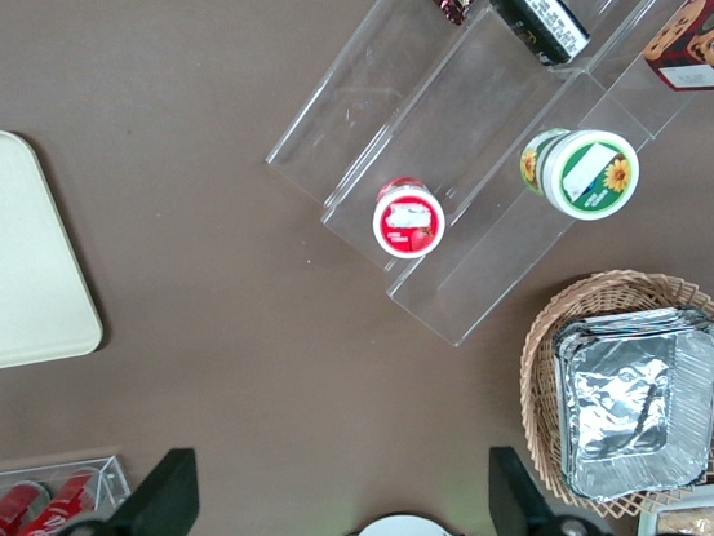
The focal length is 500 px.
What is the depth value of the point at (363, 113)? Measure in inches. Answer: Approximately 20.5in.
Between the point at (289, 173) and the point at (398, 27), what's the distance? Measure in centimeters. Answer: Roughly 18.4cm in a straight line.
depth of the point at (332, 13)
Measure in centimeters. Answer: Depth: 49.5cm.
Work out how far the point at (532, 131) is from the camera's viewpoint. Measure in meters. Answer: Maybe 0.393m.
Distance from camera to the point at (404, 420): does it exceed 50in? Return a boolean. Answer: false
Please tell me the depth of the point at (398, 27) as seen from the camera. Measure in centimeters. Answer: The depth is 49.5cm.
